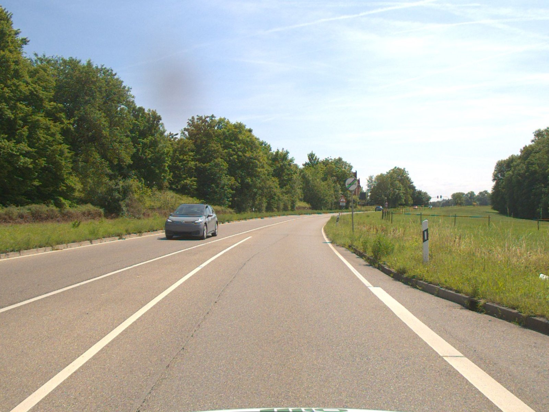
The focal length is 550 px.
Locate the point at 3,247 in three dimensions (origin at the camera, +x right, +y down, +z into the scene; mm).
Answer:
(-7538, 1093, 15420)

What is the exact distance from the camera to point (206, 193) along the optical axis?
71322mm

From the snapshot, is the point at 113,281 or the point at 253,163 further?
the point at 253,163

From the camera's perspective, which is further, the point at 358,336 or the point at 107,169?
the point at 107,169

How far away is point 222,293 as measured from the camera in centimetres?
989

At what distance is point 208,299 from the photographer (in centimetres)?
924

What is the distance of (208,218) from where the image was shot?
84.6 ft

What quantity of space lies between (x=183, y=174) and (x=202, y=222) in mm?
40667

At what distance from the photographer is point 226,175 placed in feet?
238

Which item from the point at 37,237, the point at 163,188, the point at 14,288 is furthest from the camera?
the point at 163,188

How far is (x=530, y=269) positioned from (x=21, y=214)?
85.9 ft

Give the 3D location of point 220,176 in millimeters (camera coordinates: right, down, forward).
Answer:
(-6573, -3449, 67874)

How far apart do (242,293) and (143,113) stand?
49245 mm

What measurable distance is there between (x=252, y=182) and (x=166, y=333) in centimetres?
6691

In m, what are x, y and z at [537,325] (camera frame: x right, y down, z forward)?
(3.45, 1.49, 7.27)

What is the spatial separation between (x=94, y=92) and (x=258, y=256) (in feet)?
81.8

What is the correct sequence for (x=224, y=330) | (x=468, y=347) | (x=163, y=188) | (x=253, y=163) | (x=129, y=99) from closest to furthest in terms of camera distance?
(x=468, y=347) < (x=224, y=330) < (x=129, y=99) < (x=163, y=188) < (x=253, y=163)

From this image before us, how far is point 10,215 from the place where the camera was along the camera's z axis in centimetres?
2812

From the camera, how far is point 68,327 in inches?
274

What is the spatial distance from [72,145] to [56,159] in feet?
21.7

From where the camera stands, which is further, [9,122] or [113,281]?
[9,122]

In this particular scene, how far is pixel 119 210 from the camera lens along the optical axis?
38562 mm

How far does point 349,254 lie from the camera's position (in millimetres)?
18538
